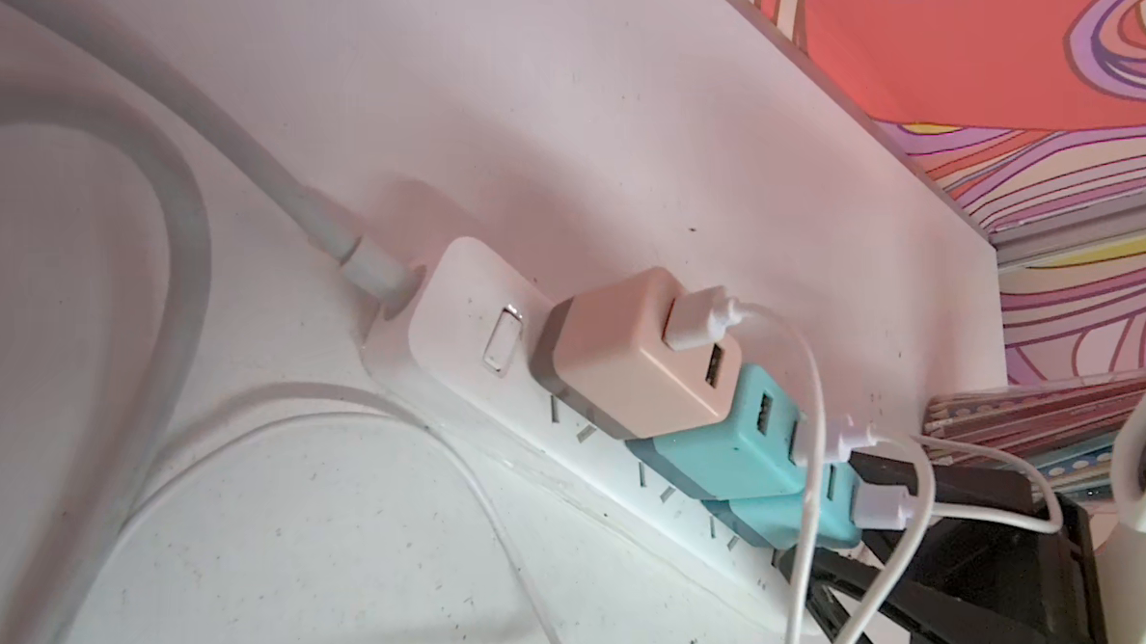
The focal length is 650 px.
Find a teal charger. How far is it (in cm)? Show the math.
Pixel: (732, 458)
Opposite edges: (680, 489), (799, 410)
Span in pixels = √((799 − 680)² + (489 − 410)²) = 143 px
Actual span ≈ 4.6 cm
Depth = focal length × actual span / span in pixels = 650 × 4.6 / 143 = 20.9 cm
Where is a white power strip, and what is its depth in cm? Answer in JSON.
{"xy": [449, 354], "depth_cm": 16.5}
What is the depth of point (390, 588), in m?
0.17
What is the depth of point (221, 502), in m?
0.15
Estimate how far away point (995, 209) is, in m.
0.66
